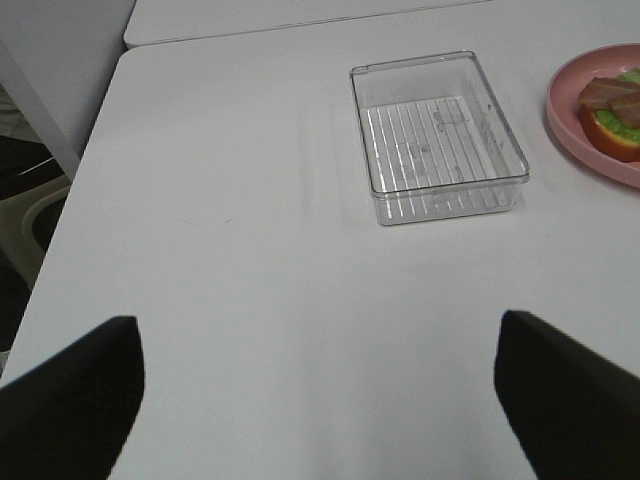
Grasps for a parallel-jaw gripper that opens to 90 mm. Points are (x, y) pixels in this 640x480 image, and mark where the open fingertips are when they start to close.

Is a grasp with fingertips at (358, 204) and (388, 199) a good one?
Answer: No

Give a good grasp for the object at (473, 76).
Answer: [[349, 153], [377, 149]]

